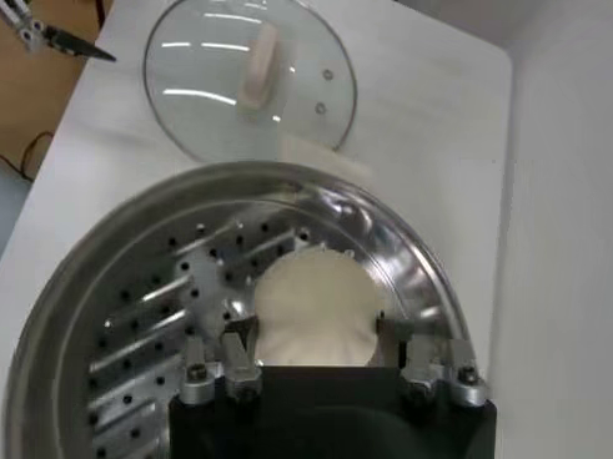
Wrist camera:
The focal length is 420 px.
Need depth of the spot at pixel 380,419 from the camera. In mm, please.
134
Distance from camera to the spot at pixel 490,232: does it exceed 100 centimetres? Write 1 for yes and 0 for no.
0
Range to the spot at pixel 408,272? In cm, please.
33
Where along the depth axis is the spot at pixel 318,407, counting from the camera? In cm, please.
14
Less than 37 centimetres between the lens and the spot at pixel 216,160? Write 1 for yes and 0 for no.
0
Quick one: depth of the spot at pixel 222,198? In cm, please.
33
